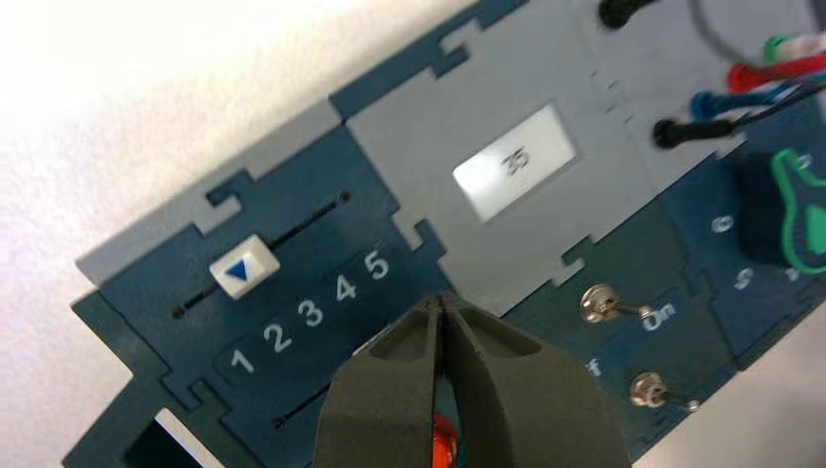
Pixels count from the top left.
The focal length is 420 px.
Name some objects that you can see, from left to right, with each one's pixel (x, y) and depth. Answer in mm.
1. small display screen: [495, 177]; 171 mm
2. metal toggle switch: [601, 302]; 186 mm
3. metal toggle switch: [648, 390]; 196 mm
4. black cable plug: [667, 134]; 182 mm
5. blue cable plug: [705, 106]; 187 mm
6. red cable plug: [741, 78]; 190 mm
7. green cable plug: [770, 46]; 192 mm
8. green and black knob: [783, 221]; 183 mm

